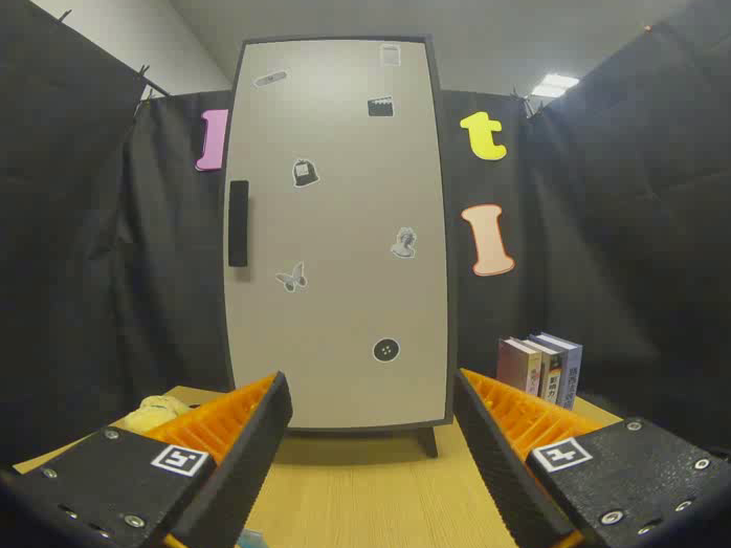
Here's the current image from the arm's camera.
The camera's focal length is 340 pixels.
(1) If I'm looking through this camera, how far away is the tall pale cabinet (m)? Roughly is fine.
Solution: 0.51 m
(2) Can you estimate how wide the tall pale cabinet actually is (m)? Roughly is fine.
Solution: 0.34 m
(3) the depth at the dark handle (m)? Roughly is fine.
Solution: 0.49 m
